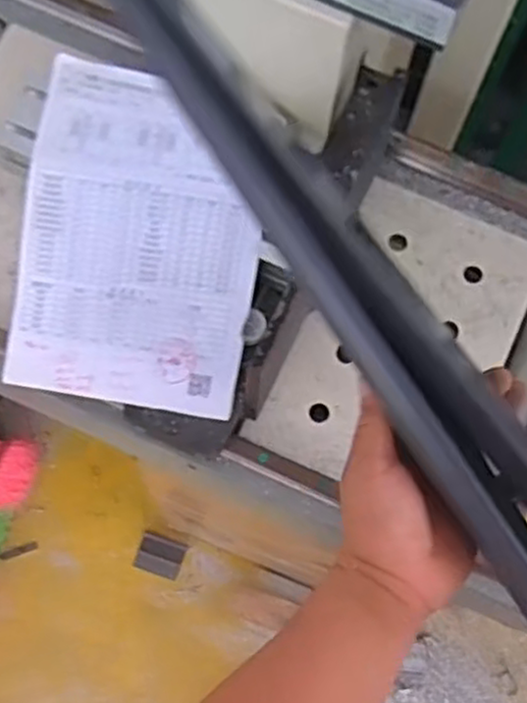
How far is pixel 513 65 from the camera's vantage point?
133.9 centimetres

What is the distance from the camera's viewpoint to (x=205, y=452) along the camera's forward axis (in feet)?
2.140

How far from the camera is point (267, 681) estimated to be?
0.355 metres

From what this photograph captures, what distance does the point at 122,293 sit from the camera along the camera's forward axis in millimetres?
675

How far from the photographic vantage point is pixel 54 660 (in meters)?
1.348

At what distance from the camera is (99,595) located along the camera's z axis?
1.385 metres

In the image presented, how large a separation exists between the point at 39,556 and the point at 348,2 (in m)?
1.104

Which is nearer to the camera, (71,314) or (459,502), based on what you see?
(459,502)

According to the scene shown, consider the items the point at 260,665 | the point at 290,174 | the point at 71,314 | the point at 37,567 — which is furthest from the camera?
the point at 37,567

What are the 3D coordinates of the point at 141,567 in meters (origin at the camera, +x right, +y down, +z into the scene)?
(-0.238, 0.424, 1.396)

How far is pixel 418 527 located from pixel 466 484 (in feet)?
0.113

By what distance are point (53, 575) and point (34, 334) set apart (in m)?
0.858

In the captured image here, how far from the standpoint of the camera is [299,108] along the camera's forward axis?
2.324ft

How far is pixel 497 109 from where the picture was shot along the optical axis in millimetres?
1401

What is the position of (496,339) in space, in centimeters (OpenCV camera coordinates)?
(22.6, -0.5, 74.8)

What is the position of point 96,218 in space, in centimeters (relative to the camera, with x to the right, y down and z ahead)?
(-14.5, -10.7, 68.2)

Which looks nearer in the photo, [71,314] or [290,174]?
[290,174]

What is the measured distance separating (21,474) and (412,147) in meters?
0.959

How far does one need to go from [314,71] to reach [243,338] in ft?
0.734

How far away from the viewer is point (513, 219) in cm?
80.0

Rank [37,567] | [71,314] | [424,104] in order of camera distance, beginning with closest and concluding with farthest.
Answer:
[71,314]
[424,104]
[37,567]

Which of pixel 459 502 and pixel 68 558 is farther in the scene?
pixel 68 558

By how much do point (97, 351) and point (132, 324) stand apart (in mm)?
40
